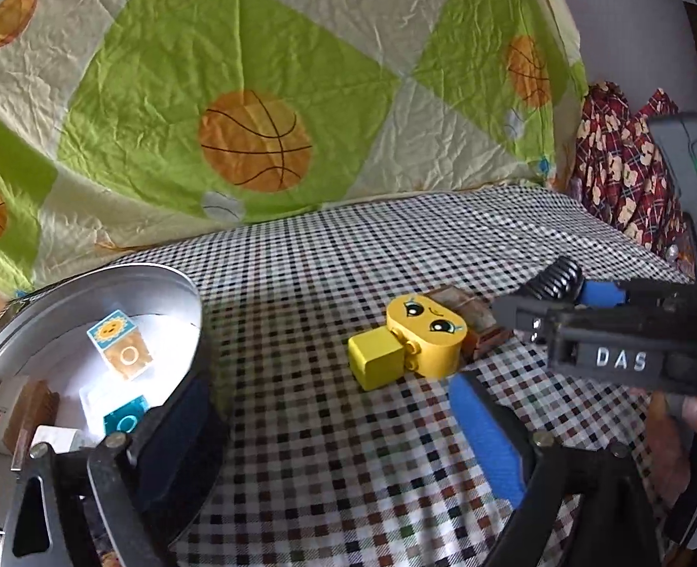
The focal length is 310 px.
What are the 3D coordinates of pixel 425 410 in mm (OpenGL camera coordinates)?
(49, -78, -178)

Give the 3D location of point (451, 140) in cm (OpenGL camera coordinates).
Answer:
(18.2, 24.8, -47.8)

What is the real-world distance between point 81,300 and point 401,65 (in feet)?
1.72

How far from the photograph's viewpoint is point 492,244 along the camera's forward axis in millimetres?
368

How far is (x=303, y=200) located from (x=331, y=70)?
0.21 meters

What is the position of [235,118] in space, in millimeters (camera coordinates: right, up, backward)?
(-149, 223, -354)

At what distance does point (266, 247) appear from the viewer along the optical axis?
15.46 inches

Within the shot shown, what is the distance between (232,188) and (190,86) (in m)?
0.17

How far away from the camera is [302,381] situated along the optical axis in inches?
8.04

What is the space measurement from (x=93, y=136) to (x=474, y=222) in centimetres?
56.4

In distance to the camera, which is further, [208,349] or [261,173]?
[261,173]

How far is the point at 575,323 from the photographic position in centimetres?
9.3

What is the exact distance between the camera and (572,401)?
0.16 metres

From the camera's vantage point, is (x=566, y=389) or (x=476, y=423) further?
(x=566, y=389)

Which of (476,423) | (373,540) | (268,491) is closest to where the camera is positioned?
(476,423)

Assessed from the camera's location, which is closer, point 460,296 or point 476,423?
point 476,423

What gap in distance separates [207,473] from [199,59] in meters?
0.44

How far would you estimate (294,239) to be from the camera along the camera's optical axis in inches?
15.98

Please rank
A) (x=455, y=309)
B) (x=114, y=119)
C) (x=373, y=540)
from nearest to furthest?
(x=373, y=540)
(x=455, y=309)
(x=114, y=119)

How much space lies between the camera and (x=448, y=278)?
0.30 meters

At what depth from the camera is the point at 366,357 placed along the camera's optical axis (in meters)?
0.18

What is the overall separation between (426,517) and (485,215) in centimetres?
42.4

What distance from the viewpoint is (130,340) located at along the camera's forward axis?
0.16 meters
